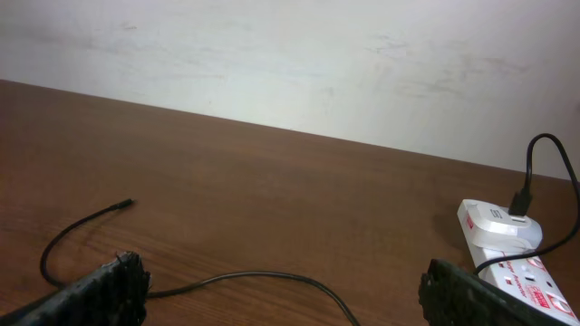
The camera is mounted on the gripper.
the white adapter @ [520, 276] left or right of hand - right
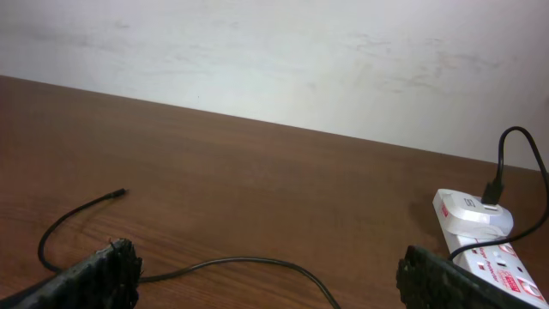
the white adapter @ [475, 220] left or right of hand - right
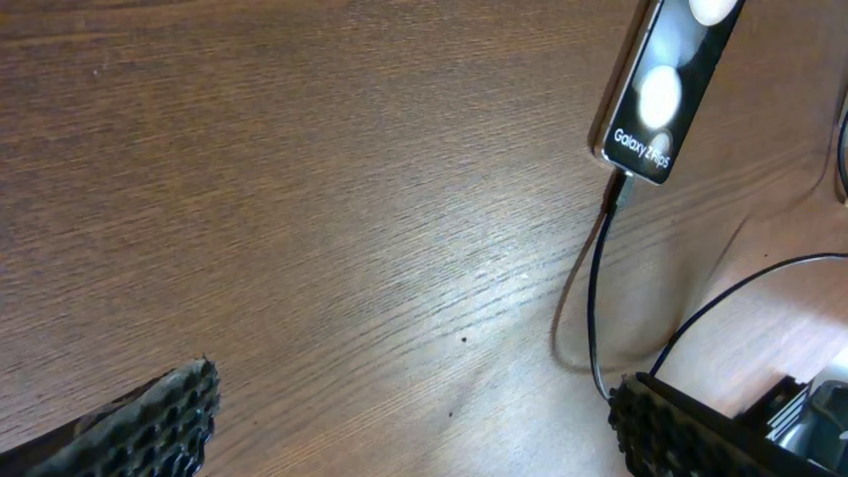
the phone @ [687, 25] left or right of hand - right
